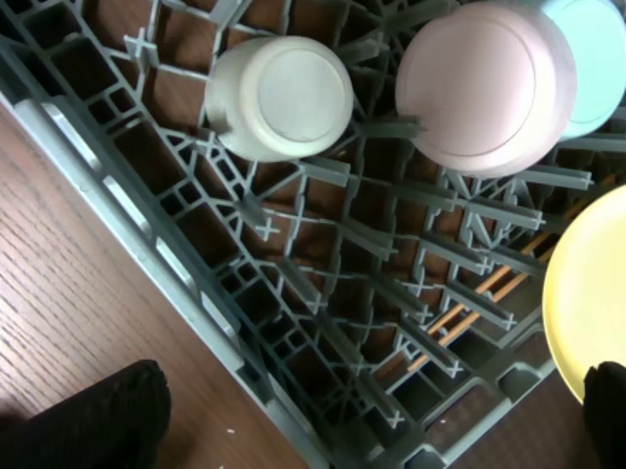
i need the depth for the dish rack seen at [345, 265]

approximately 370mm

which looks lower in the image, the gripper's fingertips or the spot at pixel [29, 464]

the spot at pixel [29, 464]

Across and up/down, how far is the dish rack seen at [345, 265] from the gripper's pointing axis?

left 21mm and down 118mm

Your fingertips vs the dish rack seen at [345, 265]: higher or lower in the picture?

lower

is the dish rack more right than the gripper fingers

no

